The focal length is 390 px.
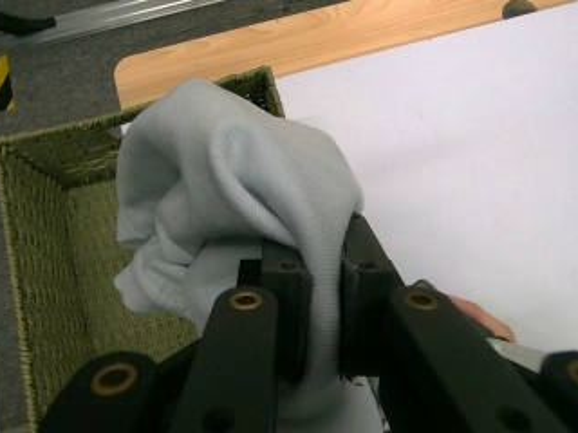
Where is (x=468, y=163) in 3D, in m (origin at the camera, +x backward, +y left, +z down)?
(-0.469, -0.211, -0.063)

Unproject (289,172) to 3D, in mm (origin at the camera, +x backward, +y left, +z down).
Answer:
(-91, 0, -10)

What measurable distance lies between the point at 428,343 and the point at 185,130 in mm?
72

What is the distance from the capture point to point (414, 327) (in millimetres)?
67

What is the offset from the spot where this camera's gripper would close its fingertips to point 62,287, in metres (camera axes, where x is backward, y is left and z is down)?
(-0.261, 0.229, 0.064)

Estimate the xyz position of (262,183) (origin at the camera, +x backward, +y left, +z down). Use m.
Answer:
(-0.090, 0.006, -0.008)

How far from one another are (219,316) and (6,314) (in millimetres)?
1255

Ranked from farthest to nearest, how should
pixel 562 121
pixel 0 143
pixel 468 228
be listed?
pixel 562 121 > pixel 468 228 > pixel 0 143

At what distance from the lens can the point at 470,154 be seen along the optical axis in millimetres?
471

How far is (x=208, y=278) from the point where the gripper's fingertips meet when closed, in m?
0.036

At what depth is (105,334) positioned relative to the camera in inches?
15.81

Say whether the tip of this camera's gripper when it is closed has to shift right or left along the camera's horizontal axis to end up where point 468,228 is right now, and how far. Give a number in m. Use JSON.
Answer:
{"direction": "right", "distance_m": 0.198}

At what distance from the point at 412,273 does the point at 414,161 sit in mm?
131

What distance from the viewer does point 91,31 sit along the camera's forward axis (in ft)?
3.911

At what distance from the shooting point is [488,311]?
43.3 centimetres

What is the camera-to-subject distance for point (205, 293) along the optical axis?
0.419ft

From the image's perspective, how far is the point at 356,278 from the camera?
0.263 feet

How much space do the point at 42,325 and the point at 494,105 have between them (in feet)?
1.766

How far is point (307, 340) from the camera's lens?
87mm

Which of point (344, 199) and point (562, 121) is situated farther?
point (562, 121)

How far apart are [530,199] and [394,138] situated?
0.556 feet

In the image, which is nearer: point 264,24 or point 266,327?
point 266,327

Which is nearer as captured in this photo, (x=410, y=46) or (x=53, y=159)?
(x=53, y=159)

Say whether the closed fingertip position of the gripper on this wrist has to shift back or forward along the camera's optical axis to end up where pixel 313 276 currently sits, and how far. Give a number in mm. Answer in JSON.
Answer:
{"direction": "back", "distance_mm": 25}

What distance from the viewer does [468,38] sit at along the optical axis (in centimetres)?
50.3

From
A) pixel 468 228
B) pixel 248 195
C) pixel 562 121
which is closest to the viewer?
pixel 248 195

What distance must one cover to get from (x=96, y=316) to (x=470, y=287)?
406 mm
